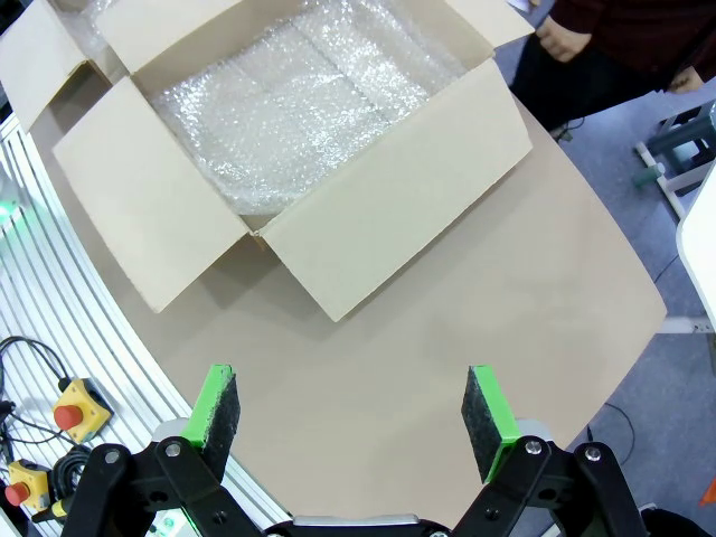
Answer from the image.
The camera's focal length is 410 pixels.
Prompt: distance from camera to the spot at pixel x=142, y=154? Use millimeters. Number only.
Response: 367

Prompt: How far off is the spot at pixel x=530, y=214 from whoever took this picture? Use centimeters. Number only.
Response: 50.1

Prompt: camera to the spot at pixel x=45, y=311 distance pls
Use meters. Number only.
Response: 0.566

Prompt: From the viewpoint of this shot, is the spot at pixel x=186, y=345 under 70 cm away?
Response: yes

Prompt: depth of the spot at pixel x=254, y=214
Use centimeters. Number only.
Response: 44.2

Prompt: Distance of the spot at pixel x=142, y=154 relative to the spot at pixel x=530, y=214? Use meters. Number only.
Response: 0.474

